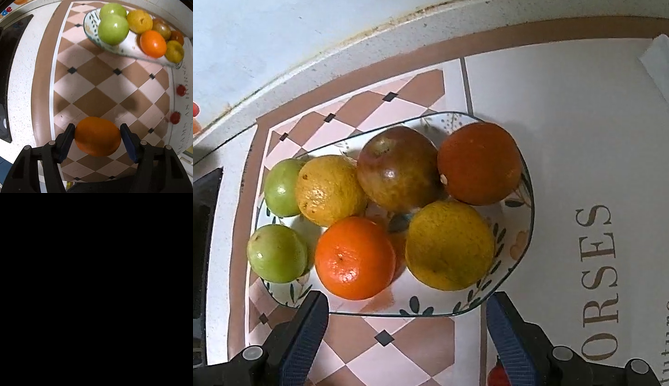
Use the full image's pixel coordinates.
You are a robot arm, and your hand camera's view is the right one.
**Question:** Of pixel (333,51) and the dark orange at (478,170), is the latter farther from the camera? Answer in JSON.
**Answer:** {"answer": false}

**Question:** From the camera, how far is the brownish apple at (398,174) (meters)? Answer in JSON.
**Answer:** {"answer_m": 0.18}

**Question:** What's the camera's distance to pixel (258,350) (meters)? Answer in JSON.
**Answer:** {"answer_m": 0.06}

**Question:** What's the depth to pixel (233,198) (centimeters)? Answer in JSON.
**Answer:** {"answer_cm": 36}

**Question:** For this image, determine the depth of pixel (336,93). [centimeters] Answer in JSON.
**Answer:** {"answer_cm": 33}

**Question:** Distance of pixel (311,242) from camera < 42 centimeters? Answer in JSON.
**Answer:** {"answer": true}

